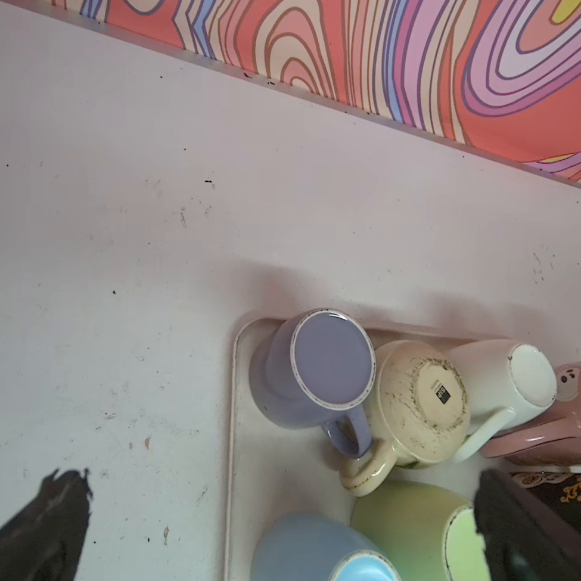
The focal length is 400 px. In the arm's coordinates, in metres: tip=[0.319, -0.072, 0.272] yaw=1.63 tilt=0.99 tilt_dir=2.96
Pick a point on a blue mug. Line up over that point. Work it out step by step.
Blue mug: pixel (323, 578)
Spot straight below the gripper: (161, 495)
Gap right in the picture ≈ 0.088 m
Gap up in the picture ≈ -0.041 m
Picture right, in the arm's axes = (cos(yaw), sin(yaw)) = (cos(1.63), sin(1.63)) = (-0.059, 0.998)
Picture up, in the arm's axes = (-sin(yaw), cos(yaw)) = (-0.998, -0.059)
Move = gap right × picture right + gap up × picture up = 0.088 × (-0.059, 0.998) + (-0.041) × (-0.998, -0.059) = (0.036, 0.090) m
Goal = tip + move = (0.319, -0.072) + (0.036, 0.090) = (0.355, 0.018) m
Length of the move = √(0.036² + 0.090²) = 0.097 m
Lined up to begin with (within 0.02 m)? 0.097 ≥ 0.02, so no
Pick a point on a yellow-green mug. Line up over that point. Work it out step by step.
Yellow-green mug: pixel (415, 519)
Spot straight below the gripper: (161, 495)
Gap right in the picture ≈ 0.176 m
Gap up in the picture ≈ -0.016 m
Picture right, in the arm's axes = (cos(yaw), sin(yaw)) = (cos(1.63), sin(1.63)) = (-0.059, 0.998)
Picture up, in the arm's axes = (-sin(yaw), cos(yaw)) = (-0.998, -0.059)
Move = gap right × picture right + gap up × picture up = 0.176 × (-0.059, 0.998) + (-0.016) × (-0.998, -0.059) = (0.006, 0.177) m
Goal = tip + move = (0.319, -0.072) + (0.006, 0.177) = (0.325, 0.105) m
Length of the move = √(0.006² + 0.177²) = 0.177 m
Lined up to begin with (within 0.02 m)? 0.177 ≥ 0.02, so no
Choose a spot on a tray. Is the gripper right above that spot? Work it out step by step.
Tray: pixel (284, 464)
Spot straight below the gripper: (161, 495)
Gap right in the picture ≈ 0.100 m
Gap up in the picture ≈ 0.021 m
Picture right, in the arm's axes = (cos(yaw), sin(yaw)) = (cos(1.63), sin(1.63)) = (-0.059, 0.998)
Picture up, in the arm's axes = (-sin(yaw), cos(yaw)) = (-0.998, -0.059)
Move = gap right × picture right + gap up × picture up = 0.100 × (-0.059, 0.998) + 0.021 × (-0.998, -0.059) = (-0.027, 0.099) m
Goal = tip + move = (0.319, -0.072) + (-0.027, 0.099) = (0.292, 0.027) m
Length of the move = √((-0.027)² + 0.099²) = 0.103 m
Lined up (within 0.02 m)? 0.103 ≥ 0.02, so no
